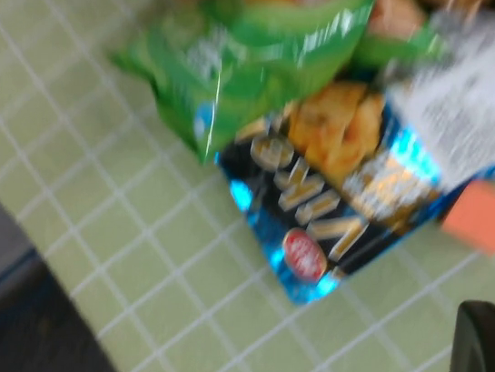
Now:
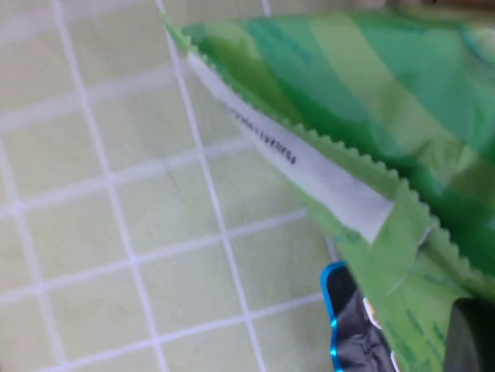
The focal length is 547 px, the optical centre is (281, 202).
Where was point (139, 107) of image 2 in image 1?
[95, 115]
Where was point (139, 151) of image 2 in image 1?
[104, 139]
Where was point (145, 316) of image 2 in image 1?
[141, 228]
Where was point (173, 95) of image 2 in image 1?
[111, 100]
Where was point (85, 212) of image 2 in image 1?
[88, 185]
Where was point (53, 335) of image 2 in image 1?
[95, 262]
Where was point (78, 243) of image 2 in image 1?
[90, 204]
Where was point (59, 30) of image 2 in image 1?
[41, 94]
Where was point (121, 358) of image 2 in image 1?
[136, 258]
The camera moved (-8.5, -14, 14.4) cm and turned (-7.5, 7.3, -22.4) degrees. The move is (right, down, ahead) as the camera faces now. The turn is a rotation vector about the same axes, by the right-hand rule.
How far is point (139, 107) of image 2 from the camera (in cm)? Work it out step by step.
Match in image 1: (95, 115)
Lens distortion: small
Corrected for the turn = (95, 115) rotated by (7.5, -7.3, 22.4) degrees = (73, -51)
Disparity in y = -51 − 107 = -158 px
Pixels from centre = -51 − 202 = -253 px
Depth = (focal length × move down − pixels from centre × move ahead) ÷ disparity = (547 × (-14) − (-253) × 14.4) ÷ (-158) = (-7658 − (-3643.2)) ÷ (-158) = -4014.8 ÷ (-158) = 25.4 cm
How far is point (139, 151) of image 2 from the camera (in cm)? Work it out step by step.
Match in image 1: (104, 139)
Lens distortion: small
Corrected for the turn = (104, 139) rotated by (7.5, -7.3, 22.4) degrees = (74, -21)
Disparity in y = -21 − 151 = -172 px
Pixels from centre = -21 − 202 = -223 px
Depth = (focal length × move down − pixels from centre × move ahead) ÷ disparity = (547 × (-14) − (-223) × 14.4) ÷ (-172) = (-7658 − (-3211.2)) ÷ (-172) = -4446.8 ÷ (-172) = 25.9 cm
